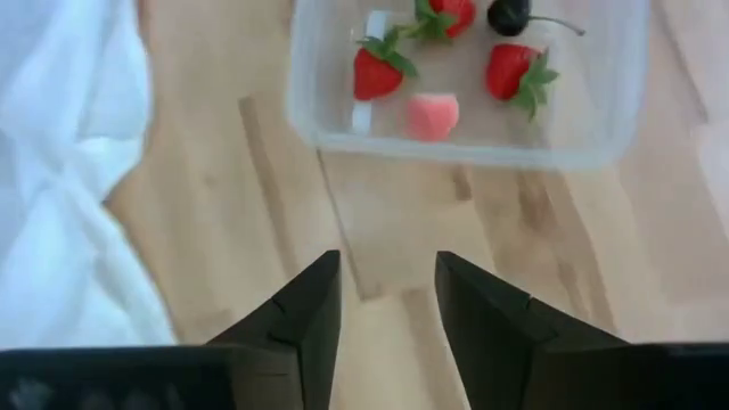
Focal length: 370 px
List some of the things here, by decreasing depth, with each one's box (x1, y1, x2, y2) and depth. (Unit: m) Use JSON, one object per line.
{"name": "white cloth", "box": [0, 0, 174, 348], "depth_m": 0.261}
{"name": "clear plastic container", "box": [287, 0, 649, 169], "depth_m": 0.229}
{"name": "pink foam piece", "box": [407, 93, 459, 142], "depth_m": 0.218}
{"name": "red strawberry", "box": [485, 44, 559, 120], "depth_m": 0.218}
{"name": "red strawberry", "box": [354, 27, 417, 100], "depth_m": 0.217}

